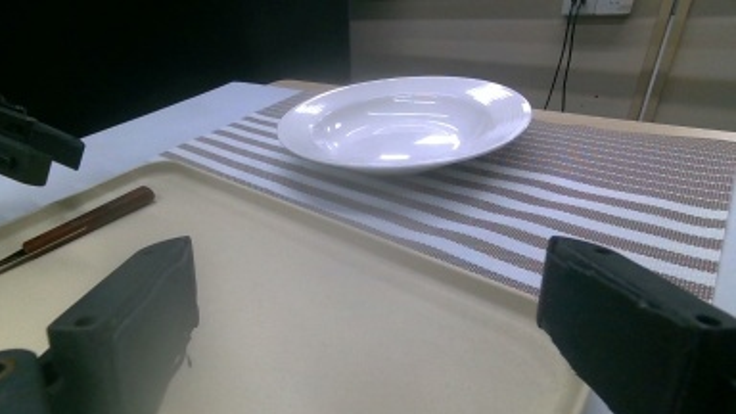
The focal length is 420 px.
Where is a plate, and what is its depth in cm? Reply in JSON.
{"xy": [414, 123], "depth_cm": 40.4}
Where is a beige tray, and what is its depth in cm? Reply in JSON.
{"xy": [372, 357], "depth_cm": 19.1}
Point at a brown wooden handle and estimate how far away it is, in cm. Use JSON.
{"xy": [137, 198], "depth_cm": 33.7}
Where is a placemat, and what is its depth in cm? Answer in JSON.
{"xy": [627, 190], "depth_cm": 28.1}
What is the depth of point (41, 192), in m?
0.397
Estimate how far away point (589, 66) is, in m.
1.292
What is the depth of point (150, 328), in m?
0.072
